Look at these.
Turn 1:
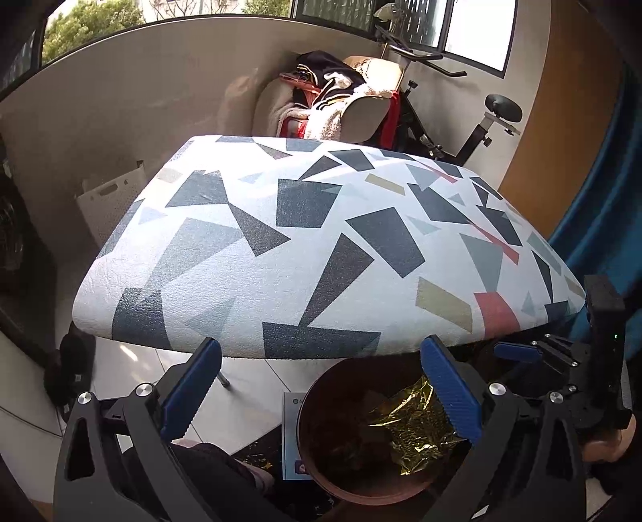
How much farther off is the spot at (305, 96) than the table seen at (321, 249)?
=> 26.6 inches farther.
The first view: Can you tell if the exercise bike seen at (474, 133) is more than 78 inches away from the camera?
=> nope
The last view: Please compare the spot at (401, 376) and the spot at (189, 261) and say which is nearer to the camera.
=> The spot at (189, 261), it seems.
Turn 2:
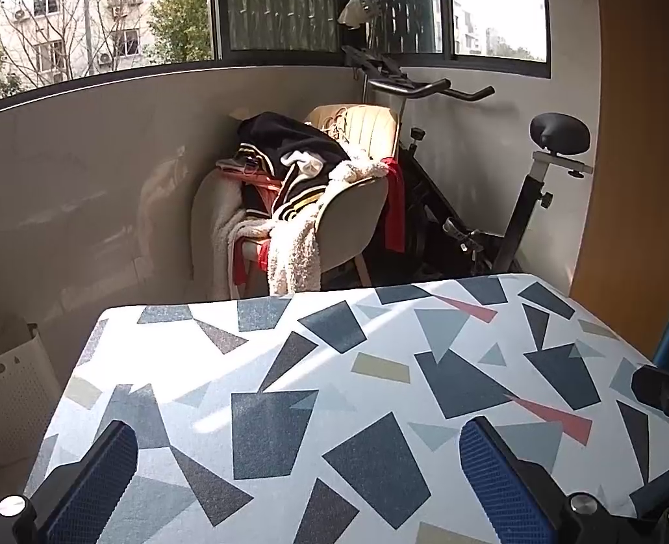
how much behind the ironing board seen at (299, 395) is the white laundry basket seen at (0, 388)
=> About 9.8 inches further away.
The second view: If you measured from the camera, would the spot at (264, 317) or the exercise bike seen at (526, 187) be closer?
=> The spot at (264, 317).
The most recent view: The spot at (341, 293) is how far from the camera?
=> The spot at (341, 293) sits about 30.5 inches away.
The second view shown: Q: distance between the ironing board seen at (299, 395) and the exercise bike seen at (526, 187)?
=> 40.3 inches
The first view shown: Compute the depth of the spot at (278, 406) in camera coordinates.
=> 23.6 inches or so.
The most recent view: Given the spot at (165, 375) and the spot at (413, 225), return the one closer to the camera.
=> The spot at (165, 375), by the look of it.
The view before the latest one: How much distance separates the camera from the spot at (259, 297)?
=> That's 10.1 inches.
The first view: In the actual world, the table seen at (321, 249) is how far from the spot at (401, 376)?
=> Roughly 11.5 inches in a straight line.
